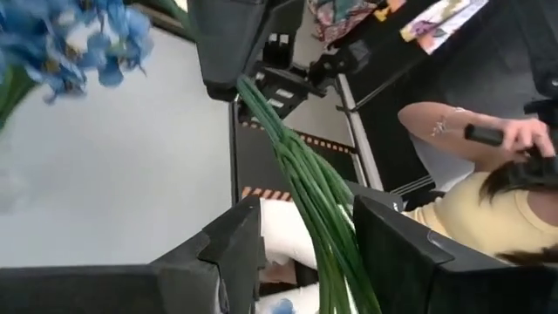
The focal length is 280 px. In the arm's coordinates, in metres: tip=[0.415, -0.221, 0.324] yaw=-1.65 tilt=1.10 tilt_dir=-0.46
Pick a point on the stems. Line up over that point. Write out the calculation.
Stems: at (304, 182)
Going straight down, the gripper lands at: (308, 209)
Gap right in the image: about -0.009 m
Gap up in the image: about 0.004 m
Image right, in the arm's axes = (cos(yaw), sin(yaw)) = (cos(-1.65), sin(-1.65)) = (-0.079, -0.997)
Image up, in the arm's axes = (-sin(yaw), cos(yaw)) = (0.997, -0.079)
Move = gap right * image right + gap up * image up = -0.009 * (-0.079, -0.997) + 0.004 * (0.997, -0.079) = (0.005, 0.009) m
Goal = tip + move = (0.415, -0.221) + (0.005, 0.009) = (0.420, -0.212) m
Length of the move = sqrt(0.005^2 + 0.009^2) = 0.010 m
Lined up already (within 0.02 m)? 0.010 < 0.02, so yes
